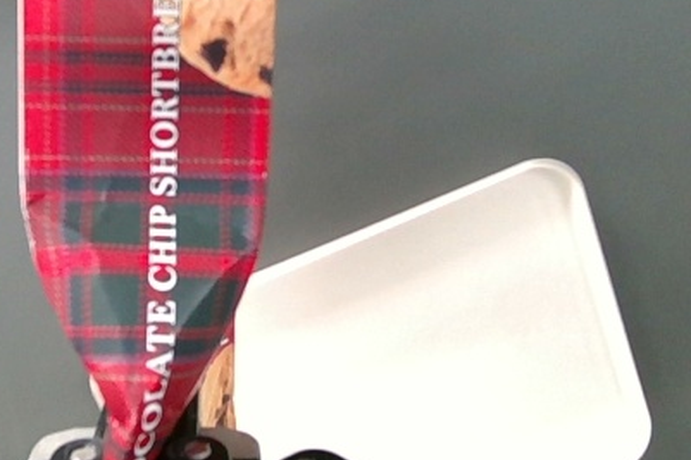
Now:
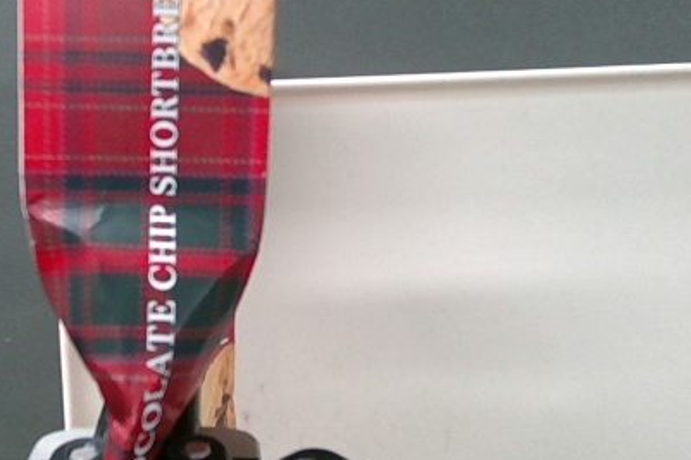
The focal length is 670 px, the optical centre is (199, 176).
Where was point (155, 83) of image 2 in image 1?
moved
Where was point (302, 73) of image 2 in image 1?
hidden
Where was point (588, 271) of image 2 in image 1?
[375, 336]
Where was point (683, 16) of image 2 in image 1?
[381, 192]
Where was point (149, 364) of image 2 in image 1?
moved
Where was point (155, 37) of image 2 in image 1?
moved
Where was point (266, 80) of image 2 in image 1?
moved
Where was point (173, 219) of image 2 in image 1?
moved
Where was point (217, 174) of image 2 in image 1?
moved
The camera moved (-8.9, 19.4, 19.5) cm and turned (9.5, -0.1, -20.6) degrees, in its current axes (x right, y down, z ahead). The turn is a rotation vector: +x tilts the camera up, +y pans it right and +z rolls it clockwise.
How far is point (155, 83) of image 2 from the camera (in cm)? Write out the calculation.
Match in image 1: it moved, so can't triangulate
Depth ~ 11.1 cm
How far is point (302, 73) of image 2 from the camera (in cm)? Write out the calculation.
Match in image 1: hidden, so can't triangulate
Depth ~ 26.1 cm
